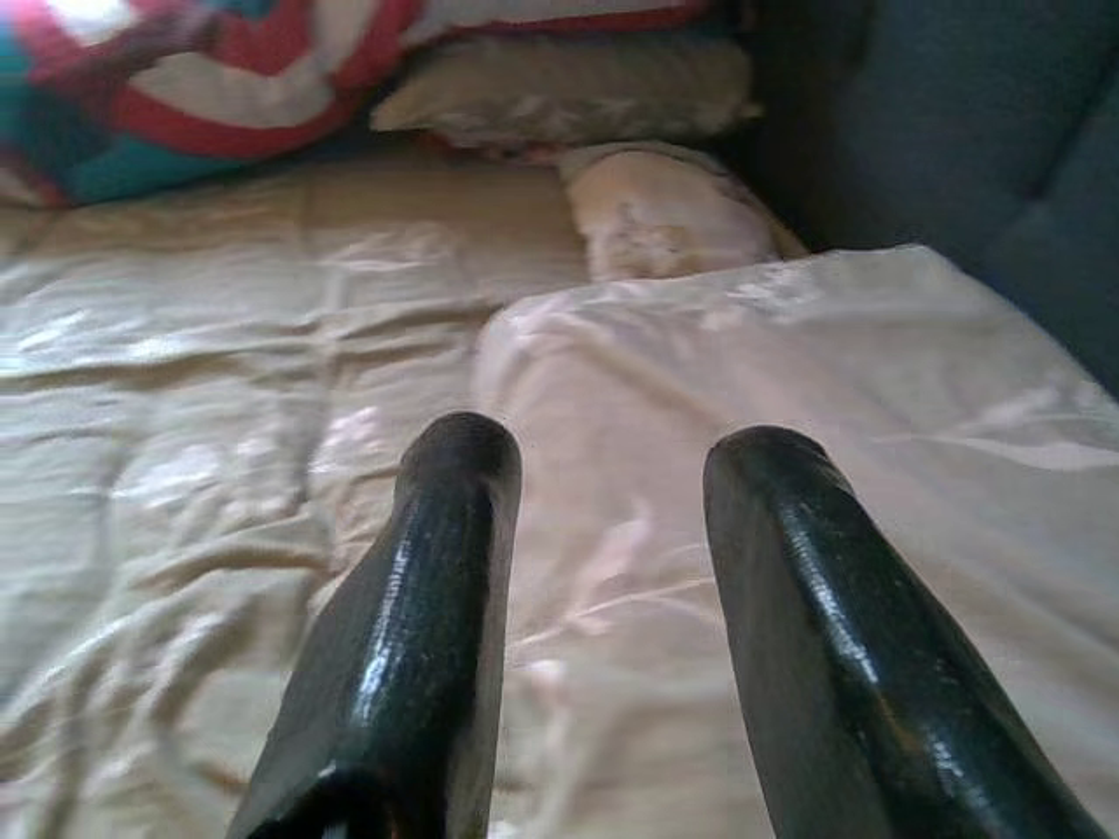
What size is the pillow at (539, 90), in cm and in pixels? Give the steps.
Physical size ≈ 42.0 cm
Endpoints: (392, 93), (748, 87)
Apparent size = sqrt((748 - 392)^2 + (93 - 87)^2) = 356 px
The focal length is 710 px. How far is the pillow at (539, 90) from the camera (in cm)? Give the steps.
Distance from the camera = focal length * physical size / apparent size = 710 * 42.0 / 356 = 83.8 cm
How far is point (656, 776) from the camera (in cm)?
26.5
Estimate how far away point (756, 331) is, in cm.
44.2
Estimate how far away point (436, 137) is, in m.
0.851
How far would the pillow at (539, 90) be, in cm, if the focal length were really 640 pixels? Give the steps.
Distance from the camera = focal length * physical size / apparent size = 640 * 42.0 / 356 = 75.5 cm
